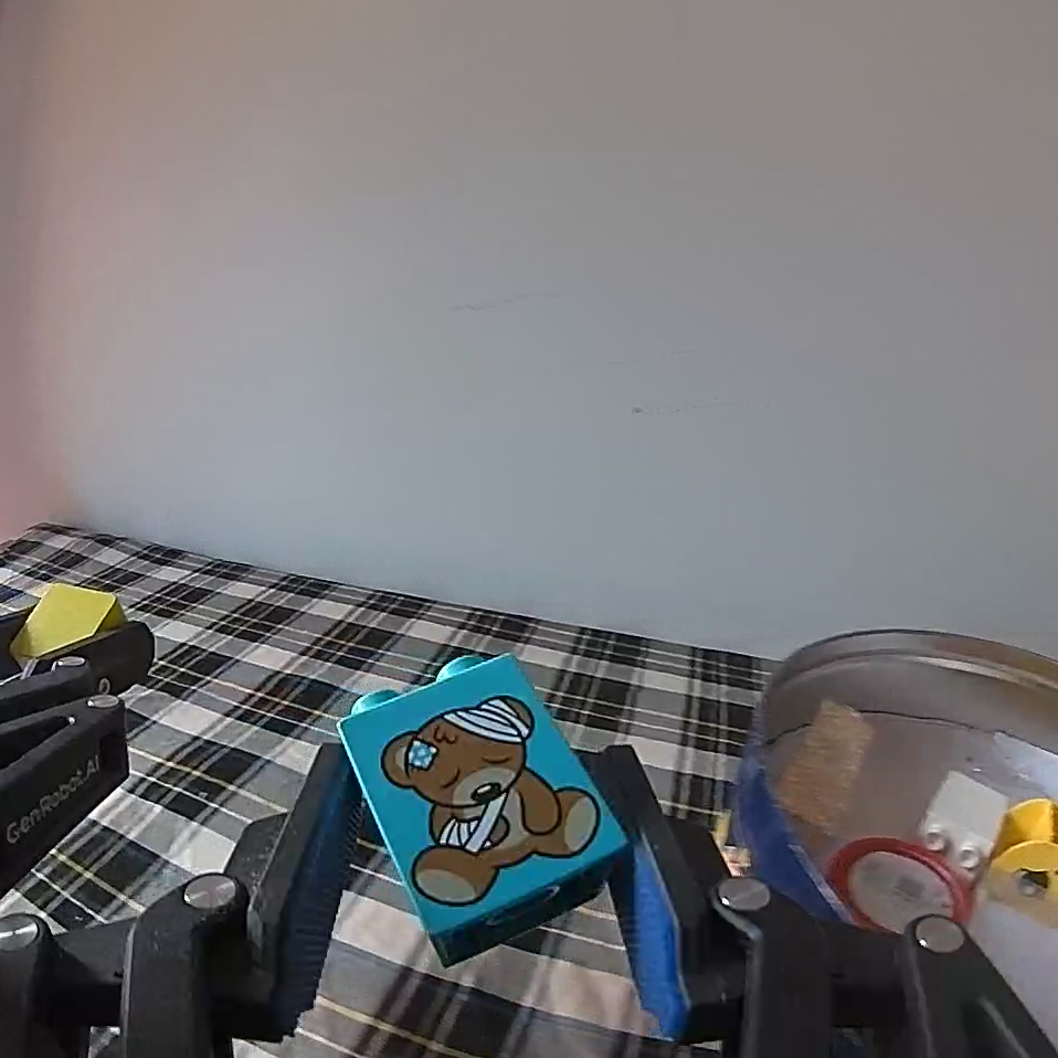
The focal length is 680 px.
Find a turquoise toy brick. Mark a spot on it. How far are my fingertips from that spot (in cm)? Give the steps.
Where the fingertips would meet: at (475, 773), depth ~ 12.9 cm
Turquoise toy brick: at (497, 831), depth ~ 9.0 cm
Forward = object depth - fingertip depth = 9.0 - 12.9 = -3.9 cm
Right of the fingertips ~ 0.3 cm
Down from the fingertips ~ -0.3 cm
Distance = sqrt(forward**2 + right**2 + down**2) = sqrt((-3.9)**2 + 0.3**2 + (-0.3)**2) = 3.9 cm
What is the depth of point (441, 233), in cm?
37.2
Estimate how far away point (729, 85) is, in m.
0.285
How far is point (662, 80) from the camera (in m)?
0.296
